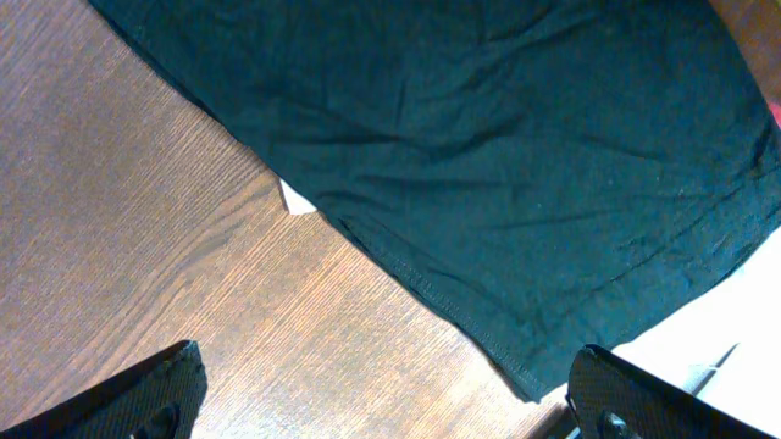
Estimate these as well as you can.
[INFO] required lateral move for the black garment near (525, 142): right
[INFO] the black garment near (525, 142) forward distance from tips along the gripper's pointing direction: 23.2 centimeters
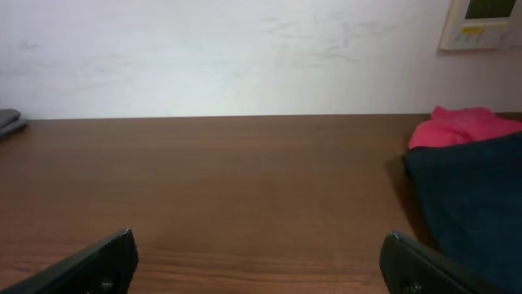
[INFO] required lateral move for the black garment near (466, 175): right
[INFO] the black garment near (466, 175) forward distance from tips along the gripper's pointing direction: 24.7 centimeters
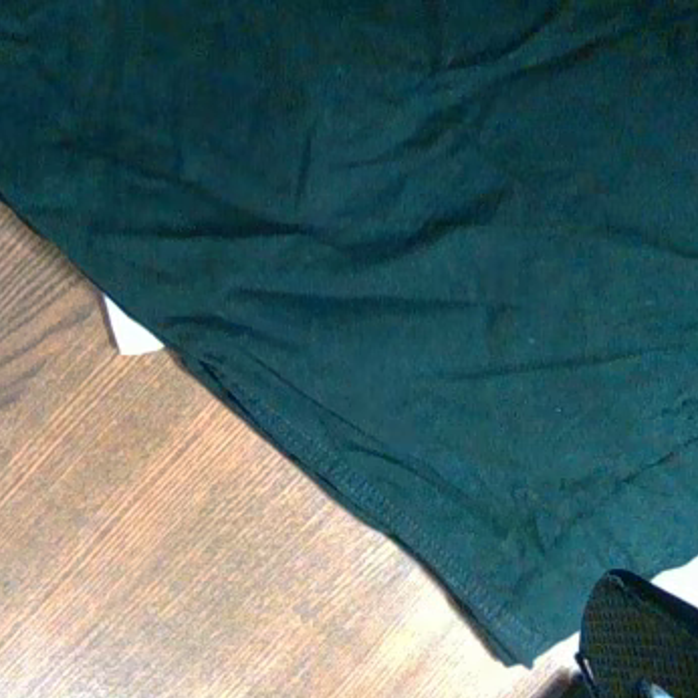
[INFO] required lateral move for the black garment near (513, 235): right
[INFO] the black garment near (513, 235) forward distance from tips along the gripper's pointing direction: 23.2 centimeters
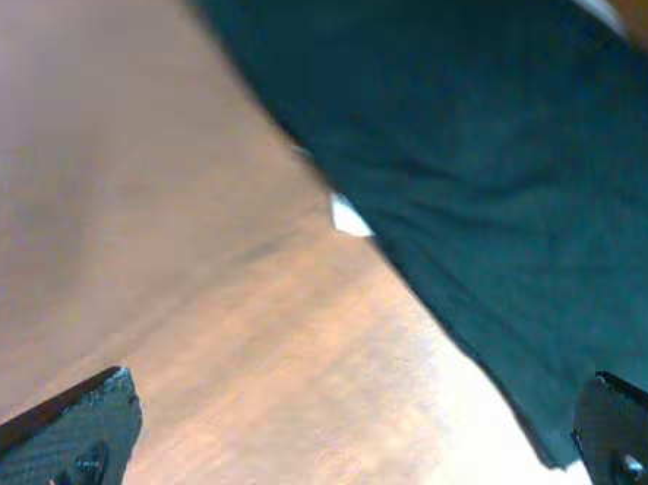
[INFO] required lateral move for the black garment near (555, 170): right
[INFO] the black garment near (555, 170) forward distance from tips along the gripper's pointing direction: 31.1 centimeters
